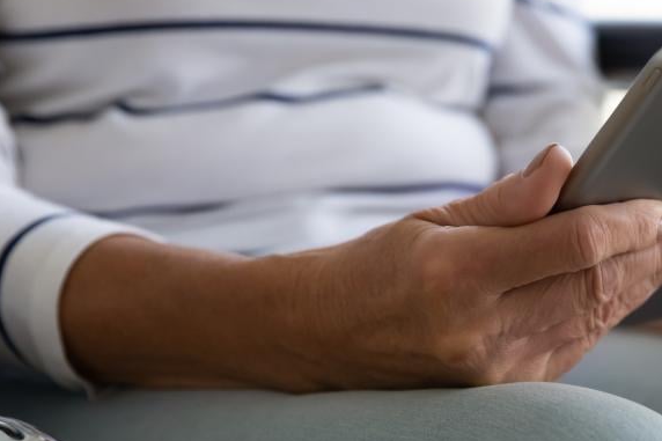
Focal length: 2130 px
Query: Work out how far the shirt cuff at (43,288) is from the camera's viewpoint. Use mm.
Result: It's roughly 813 mm from the lens.
